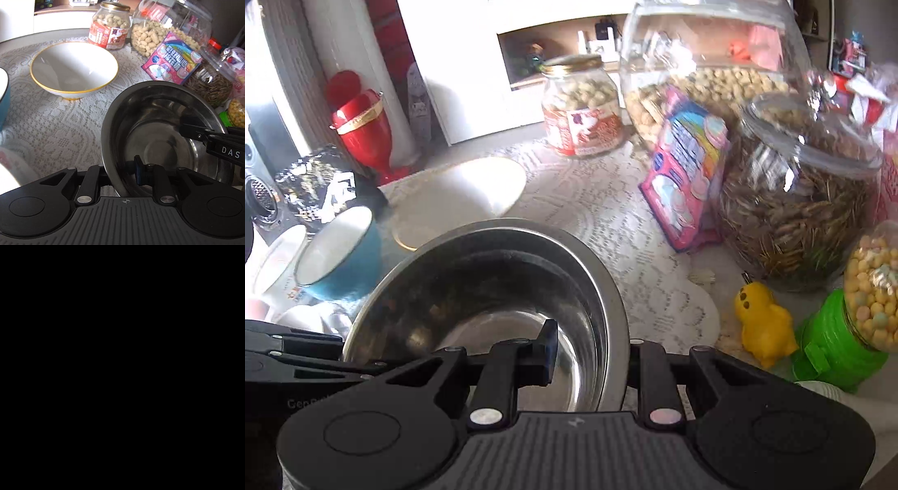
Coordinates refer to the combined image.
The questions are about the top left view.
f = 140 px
Q: Work out how far the steel bowl at pixel x=163, y=132 is from the camera's viewpoint. Answer in centimeters. Roughly is fine. Answer in a sentence.
A: The camera is separated from the steel bowl at pixel x=163, y=132 by 17 cm.
Q: Estimate the distance between the camera and the pink candy bag at pixel x=172, y=58. Answer in centimeters. Roughly is fine. Answer in a sentence.
A: Judging by eye, the pink candy bag at pixel x=172, y=58 is 32 cm from the camera.
Q: Range to the big peanut jar at pixel x=163, y=32? Answer in centimeters. Roughly is fine. Answer in a sentence.
A: Relative to the camera, the big peanut jar at pixel x=163, y=32 sits at a depth of 33 cm.
